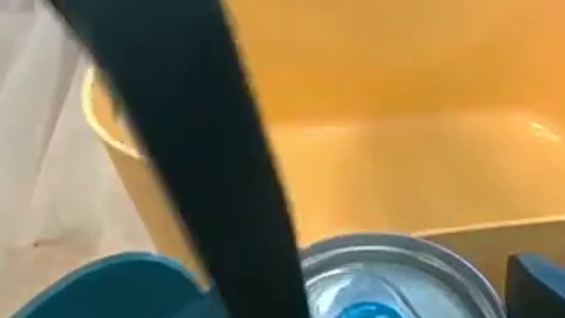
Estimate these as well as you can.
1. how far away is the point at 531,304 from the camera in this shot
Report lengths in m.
Approximately 0.090 m
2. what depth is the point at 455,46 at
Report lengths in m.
Approximately 0.351 m
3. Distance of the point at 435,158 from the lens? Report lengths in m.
Approximately 0.349 m
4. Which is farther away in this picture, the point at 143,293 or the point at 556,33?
The point at 556,33
